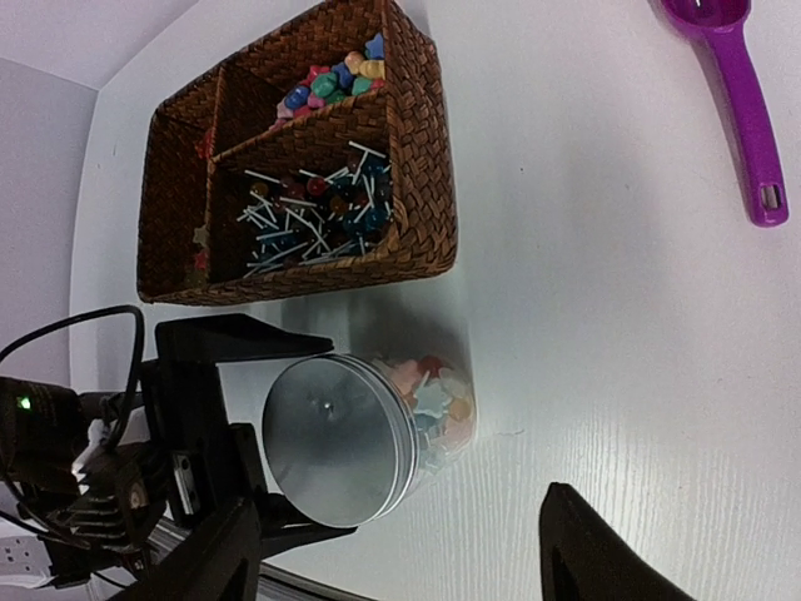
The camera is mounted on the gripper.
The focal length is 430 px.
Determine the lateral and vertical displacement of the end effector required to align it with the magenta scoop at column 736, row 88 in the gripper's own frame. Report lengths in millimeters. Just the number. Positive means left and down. -186, -120
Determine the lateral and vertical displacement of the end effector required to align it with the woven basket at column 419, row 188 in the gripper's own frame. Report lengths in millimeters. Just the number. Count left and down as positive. -18, -41
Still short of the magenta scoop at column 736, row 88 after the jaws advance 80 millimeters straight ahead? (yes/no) yes
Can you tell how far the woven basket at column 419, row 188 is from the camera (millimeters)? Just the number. 231
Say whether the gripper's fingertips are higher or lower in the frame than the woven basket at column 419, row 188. lower
